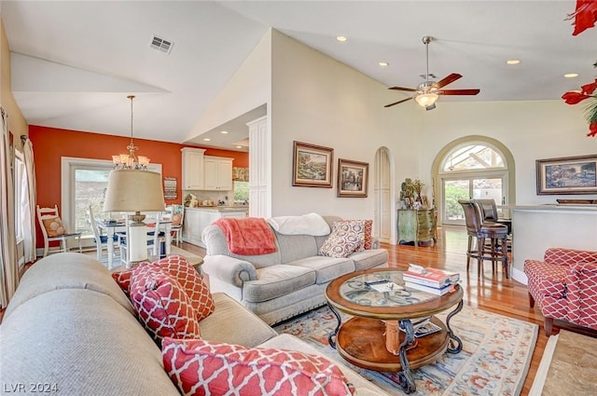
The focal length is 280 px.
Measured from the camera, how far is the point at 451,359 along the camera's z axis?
2066 mm

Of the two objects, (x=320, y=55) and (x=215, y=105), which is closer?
(x=320, y=55)

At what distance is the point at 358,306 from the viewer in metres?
1.84

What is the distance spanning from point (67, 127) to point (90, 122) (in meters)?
0.52

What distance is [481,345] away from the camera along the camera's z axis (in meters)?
2.25

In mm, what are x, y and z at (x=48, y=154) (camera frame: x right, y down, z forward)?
(-5179, -907, 5703)

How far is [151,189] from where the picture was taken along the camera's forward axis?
190 centimetres

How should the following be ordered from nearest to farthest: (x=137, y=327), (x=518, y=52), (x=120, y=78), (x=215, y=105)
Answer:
(x=137, y=327) < (x=518, y=52) < (x=120, y=78) < (x=215, y=105)

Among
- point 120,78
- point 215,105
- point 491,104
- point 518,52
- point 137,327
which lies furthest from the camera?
point 491,104

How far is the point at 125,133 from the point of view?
655 centimetres

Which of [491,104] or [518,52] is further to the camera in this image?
[491,104]

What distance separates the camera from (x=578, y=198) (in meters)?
6.08

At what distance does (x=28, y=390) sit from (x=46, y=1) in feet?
14.7

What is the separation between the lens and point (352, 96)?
5.46m

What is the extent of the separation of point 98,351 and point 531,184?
8.54 m

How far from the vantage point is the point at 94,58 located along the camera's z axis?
13.7ft

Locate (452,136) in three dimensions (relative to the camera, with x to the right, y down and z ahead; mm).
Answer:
(4360, -1739, 7789)

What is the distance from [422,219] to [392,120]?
96.0 inches

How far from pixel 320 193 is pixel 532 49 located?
138 inches

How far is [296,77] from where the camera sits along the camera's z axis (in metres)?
4.49

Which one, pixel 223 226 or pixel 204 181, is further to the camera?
pixel 204 181

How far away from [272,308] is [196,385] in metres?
1.86

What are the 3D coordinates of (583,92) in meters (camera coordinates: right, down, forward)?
(0.98, -0.36, 0.94)
